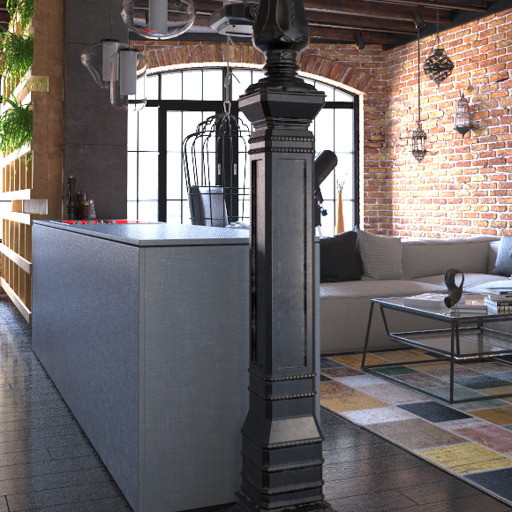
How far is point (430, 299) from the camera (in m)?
4.224
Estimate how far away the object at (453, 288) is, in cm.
380.5
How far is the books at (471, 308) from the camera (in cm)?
390.9
